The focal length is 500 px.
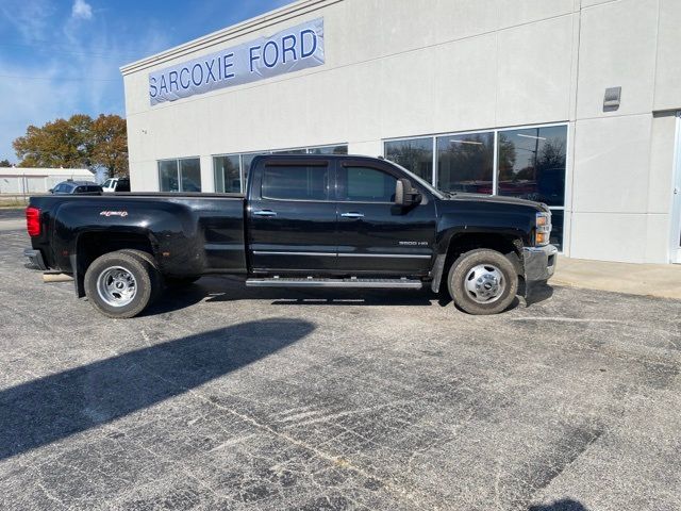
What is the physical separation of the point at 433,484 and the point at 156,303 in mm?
5296

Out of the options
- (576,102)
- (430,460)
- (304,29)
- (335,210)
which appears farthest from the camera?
(304,29)

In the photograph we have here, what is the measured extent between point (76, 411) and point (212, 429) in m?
1.13

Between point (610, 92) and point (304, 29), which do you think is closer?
point (610, 92)

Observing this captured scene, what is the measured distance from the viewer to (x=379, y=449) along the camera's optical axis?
318cm

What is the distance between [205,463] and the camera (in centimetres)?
304

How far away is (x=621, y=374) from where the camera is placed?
4.41 m

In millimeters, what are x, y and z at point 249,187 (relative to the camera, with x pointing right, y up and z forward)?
(-1161, 862, 6438)

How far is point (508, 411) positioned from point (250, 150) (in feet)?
47.8

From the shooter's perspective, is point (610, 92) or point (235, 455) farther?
point (610, 92)

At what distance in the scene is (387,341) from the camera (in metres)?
5.32

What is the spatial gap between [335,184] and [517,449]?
13.4 feet

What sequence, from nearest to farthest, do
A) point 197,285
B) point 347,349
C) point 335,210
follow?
1. point 347,349
2. point 335,210
3. point 197,285

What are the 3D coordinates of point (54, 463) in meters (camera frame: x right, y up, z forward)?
(-1.73, -1.26, 3.05)

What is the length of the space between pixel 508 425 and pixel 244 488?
183 cm

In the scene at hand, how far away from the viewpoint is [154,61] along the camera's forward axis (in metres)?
20.5

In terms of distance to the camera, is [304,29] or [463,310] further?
[304,29]

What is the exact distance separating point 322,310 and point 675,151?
24.3 ft

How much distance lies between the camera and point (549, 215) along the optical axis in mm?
6691

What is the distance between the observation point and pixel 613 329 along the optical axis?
18.8 feet

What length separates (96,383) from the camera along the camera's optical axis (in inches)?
167

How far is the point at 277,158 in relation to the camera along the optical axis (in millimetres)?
6621

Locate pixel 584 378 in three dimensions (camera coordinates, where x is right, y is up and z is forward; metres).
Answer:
(2.09, -1.05, 4.31)
